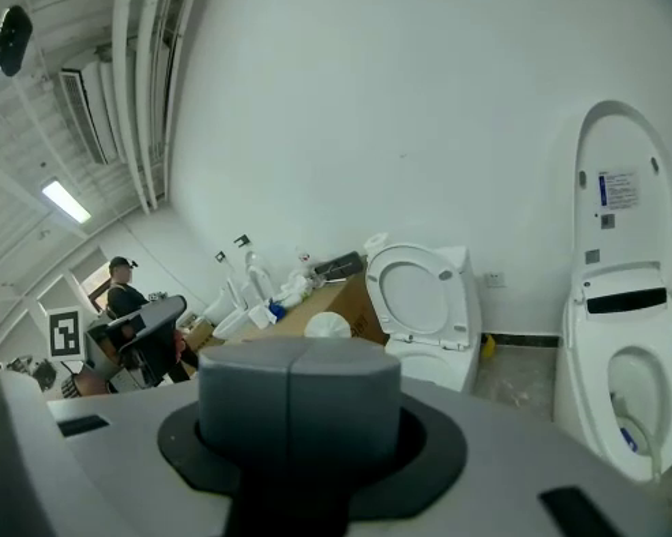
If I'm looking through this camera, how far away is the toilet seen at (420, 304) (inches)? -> 28 in
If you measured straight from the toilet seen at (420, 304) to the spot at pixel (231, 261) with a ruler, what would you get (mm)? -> 2650 mm
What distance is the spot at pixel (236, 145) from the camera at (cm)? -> 120 cm
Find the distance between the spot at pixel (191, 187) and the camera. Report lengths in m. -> 2.04 m
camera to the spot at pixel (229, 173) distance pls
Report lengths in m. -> 1.44 m
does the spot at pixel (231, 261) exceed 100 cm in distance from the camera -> yes
